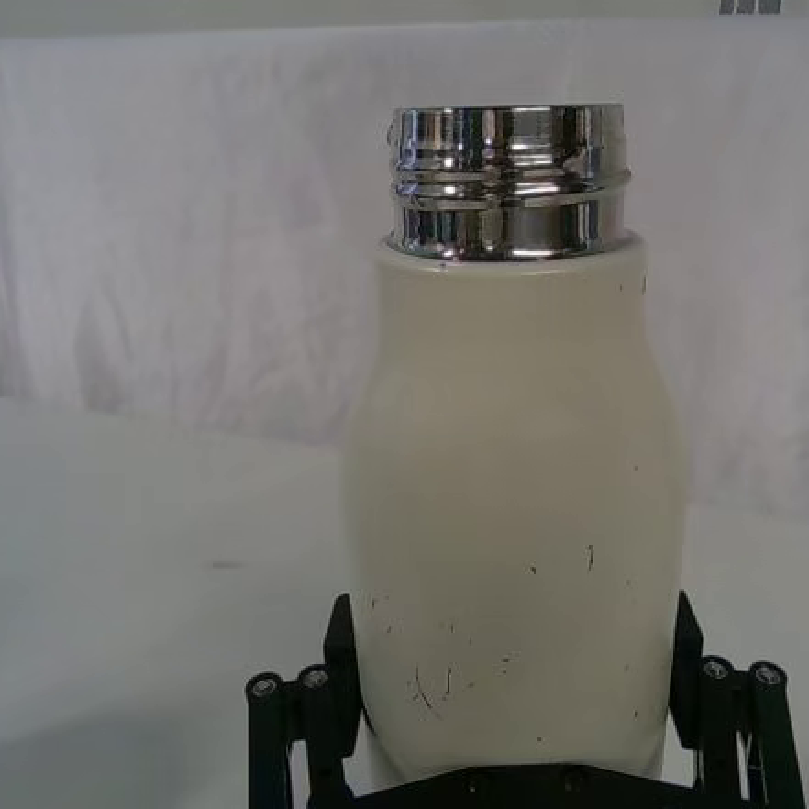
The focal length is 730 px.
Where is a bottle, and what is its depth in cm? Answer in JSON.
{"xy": [516, 470], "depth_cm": 11.6}
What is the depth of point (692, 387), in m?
0.518
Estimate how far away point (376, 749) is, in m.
0.148
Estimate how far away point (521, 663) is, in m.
0.126
